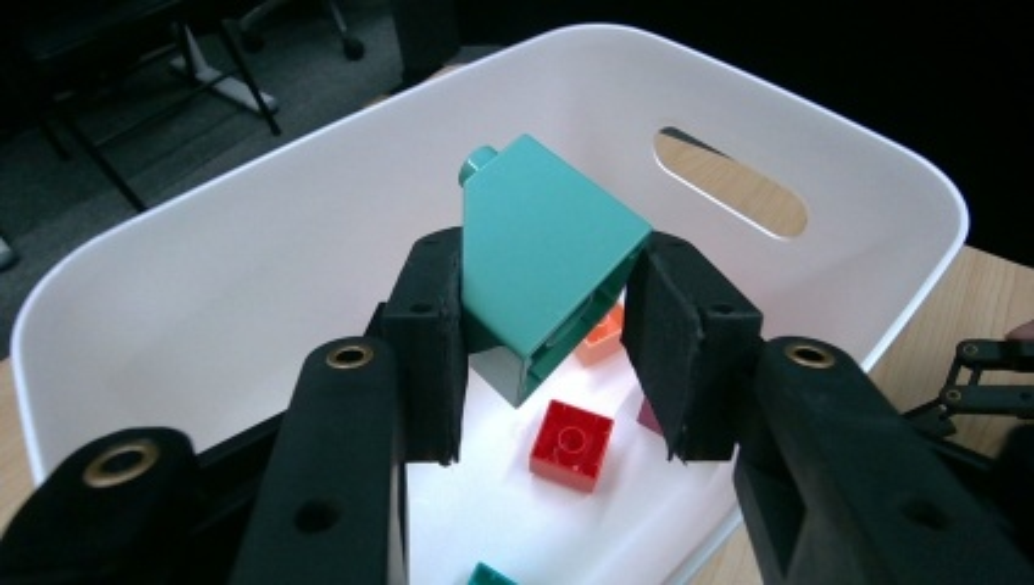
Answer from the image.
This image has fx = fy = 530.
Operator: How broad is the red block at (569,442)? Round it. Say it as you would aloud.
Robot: Three centimetres
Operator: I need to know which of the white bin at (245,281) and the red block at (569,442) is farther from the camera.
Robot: The red block
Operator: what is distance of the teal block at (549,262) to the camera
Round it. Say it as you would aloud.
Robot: Ten centimetres
